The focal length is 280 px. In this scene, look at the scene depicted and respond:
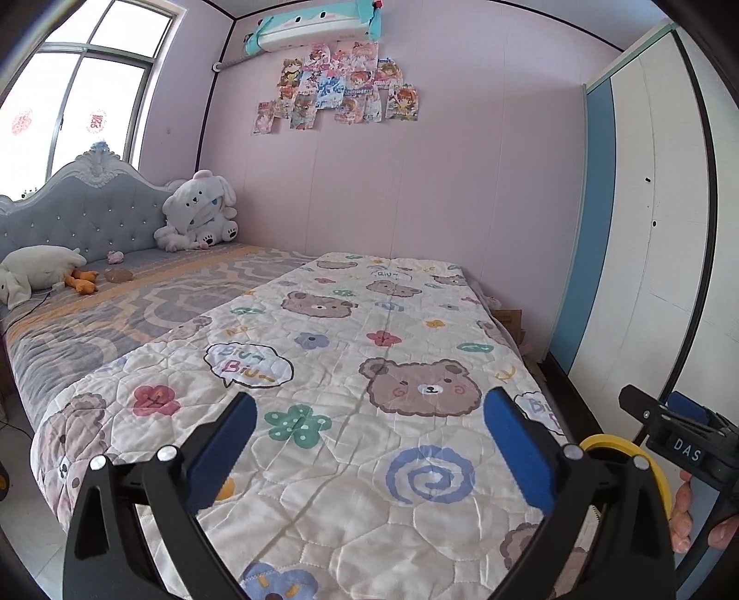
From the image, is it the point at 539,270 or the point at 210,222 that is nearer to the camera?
the point at 539,270

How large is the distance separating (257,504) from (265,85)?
253.5cm

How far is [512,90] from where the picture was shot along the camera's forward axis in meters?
1.250

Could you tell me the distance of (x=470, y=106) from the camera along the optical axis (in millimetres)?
1375

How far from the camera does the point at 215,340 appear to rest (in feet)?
1.841

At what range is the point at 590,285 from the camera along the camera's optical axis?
4.139ft

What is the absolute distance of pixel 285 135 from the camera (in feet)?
5.619

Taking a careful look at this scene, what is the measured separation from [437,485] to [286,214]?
1.980m

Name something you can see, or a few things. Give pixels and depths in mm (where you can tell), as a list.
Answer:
- white plush duck [37, 273]
- grey tufted headboard [93, 213]
- white plush dog [199, 213]: 1689 mm
- bear quilt [393, 323]: 805 mm
- bed [324, 369]: 526 mm

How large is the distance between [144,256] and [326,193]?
4.274ft

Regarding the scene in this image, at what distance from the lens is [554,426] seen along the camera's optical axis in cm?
40.5

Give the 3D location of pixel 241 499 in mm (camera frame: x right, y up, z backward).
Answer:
(-134, -194, -228)

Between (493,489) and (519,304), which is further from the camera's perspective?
(519,304)

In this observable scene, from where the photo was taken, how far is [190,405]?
0.352 metres

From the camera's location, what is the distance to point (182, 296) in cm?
85.7

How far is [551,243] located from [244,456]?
192.4 cm

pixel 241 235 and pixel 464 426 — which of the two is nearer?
pixel 464 426

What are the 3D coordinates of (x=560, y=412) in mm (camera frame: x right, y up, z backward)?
(1127, -581, -1327)
